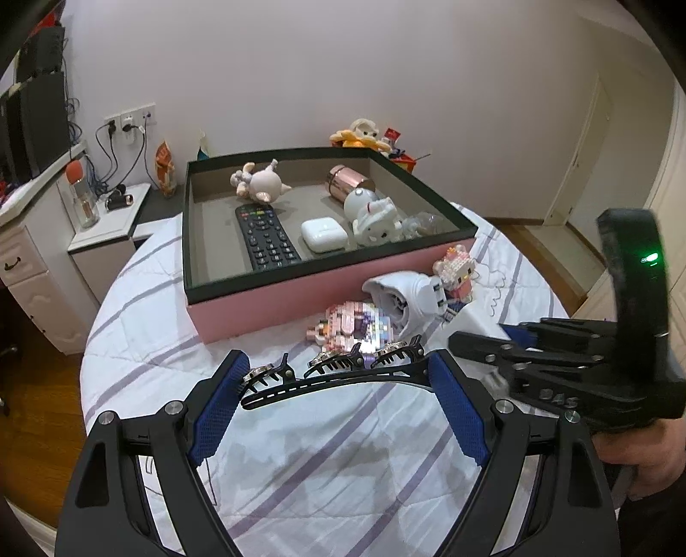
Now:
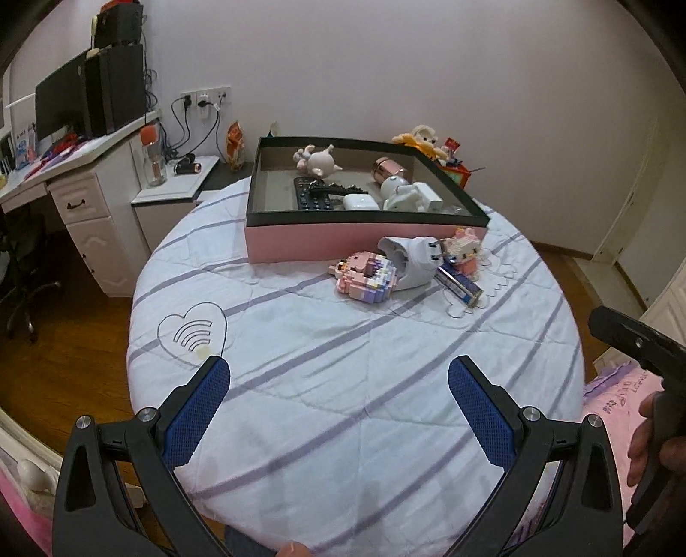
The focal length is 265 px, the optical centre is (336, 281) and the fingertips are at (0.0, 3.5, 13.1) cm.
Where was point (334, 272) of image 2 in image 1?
[315, 339]
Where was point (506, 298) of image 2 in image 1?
[505, 313]
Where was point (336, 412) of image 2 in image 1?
[369, 513]
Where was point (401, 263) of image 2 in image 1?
[395, 308]
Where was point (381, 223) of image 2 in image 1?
[361, 263]
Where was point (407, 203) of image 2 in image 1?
[383, 223]
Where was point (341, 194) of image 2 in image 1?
[297, 222]
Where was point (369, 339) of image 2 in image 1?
[379, 416]
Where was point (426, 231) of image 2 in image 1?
[414, 259]
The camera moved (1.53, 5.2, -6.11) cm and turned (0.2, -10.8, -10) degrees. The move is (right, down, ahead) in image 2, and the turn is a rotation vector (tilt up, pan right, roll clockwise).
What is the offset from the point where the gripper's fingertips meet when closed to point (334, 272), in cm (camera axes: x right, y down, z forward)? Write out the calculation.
Same point in image 1: (315, 339)
Lens distortion: small
Corrected for the turn = (315, 339) rotated by (-0.2, 10.8, 10) degrees = (355, 340)
Shift in y = 340 - 272 = 68 px
Pixels from centre = 340 - 281 = 59 px
Depth = (focal length · move down - pixels from centre · move ahead) / shift = (265 · 5.2 - 59 · (-6.11)) / 68 = (1378 - (-360.49)) / 68 = 1738.49 / 68 = 25.6 cm
Right of the camera = (x - centre x) · depth / focal length = (334 - 336) · 25.6 / 265 = -0.2 cm
Down from the camera = (y - centre y) · depth / focal length = (272 - 281) · 25.6 / 265 = -0.9 cm
Offset = (right, down, depth) - fingertips = (-0.2, -0.9, 25.6) - (0.0, 3.5, 13.1) = (-0.2, -4.4, 12.5) cm
Between the fingers? no
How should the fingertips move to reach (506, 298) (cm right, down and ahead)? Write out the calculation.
Same point in image 1: (505, 313)
Lens distortion: significant, but it mostly cancels in the depth
Corrected for the turn = (505, 313) rotated by (-0.2, 10.8, 10) degrees = (576, 357)
Shift in x = 576 - 506 = 70 px
Pixels from centre = 576 - 336 = 240 px
Depth = (focal length · move right - pixels from centre · move ahead) / shift = (265 · 1.53 - 240 · (-6.11)) / 70 = (405.45 - (-1466.4)) / 70 = 1871.85 / 70 = 26.7 cm
Right of the camera ≈ 20.2 cm
Down from the camera ≈ 2.0 cm
Offset = (right, down, depth) - fingertips = (20.2, 2.0, 26.7) - (0.0, 3.5, 13.1) = (20.2, -1.5, 13.6) cm
Between the fingers? no
